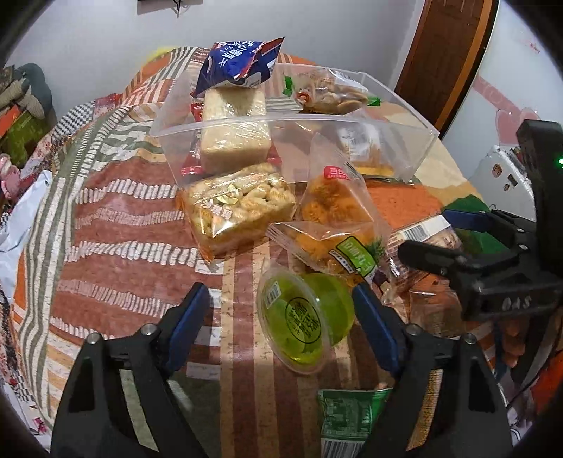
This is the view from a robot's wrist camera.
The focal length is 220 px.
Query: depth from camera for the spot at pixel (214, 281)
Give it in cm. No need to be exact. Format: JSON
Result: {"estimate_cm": 13}
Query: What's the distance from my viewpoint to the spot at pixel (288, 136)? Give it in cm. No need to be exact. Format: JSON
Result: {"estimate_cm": 15}
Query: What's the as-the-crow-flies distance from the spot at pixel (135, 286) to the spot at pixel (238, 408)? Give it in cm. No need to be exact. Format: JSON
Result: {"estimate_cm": 10}
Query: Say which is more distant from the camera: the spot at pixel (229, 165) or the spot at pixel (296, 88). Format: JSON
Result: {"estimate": "spot at pixel (296, 88)"}
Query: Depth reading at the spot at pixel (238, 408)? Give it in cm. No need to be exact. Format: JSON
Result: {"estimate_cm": 8}
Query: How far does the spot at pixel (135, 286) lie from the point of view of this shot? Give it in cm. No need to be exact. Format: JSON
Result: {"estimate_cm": 12}
